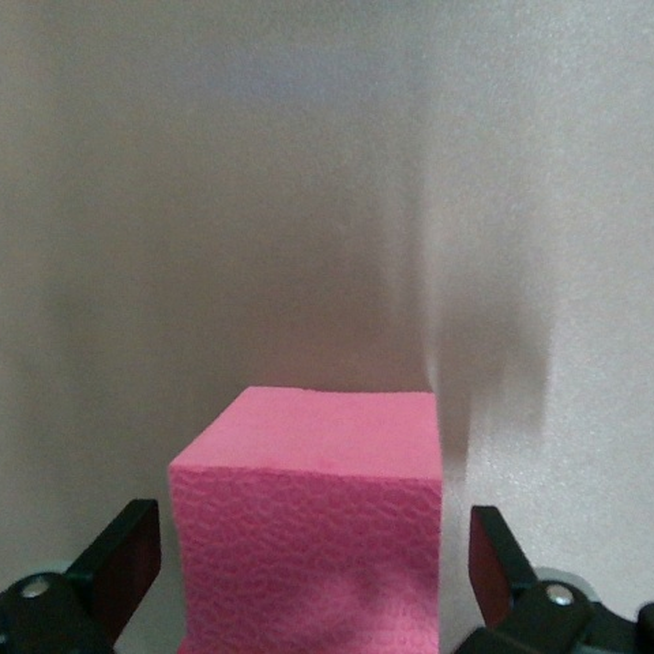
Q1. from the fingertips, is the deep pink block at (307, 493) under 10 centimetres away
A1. yes

